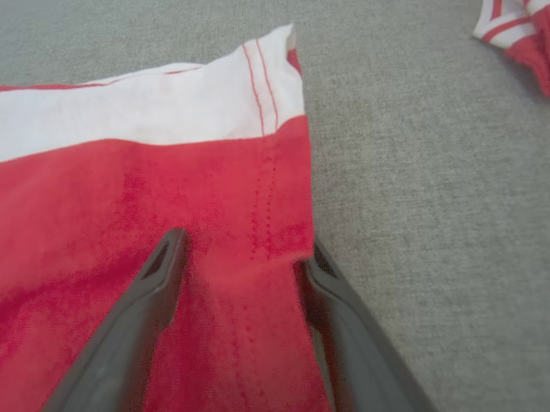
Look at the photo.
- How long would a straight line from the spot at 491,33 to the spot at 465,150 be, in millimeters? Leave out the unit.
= 58
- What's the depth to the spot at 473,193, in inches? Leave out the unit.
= 4
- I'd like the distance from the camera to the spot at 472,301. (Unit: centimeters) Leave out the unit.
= 9
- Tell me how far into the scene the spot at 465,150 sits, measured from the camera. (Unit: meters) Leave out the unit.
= 0.12
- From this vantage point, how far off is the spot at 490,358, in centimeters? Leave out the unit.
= 9
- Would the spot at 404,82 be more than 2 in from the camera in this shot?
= Yes.
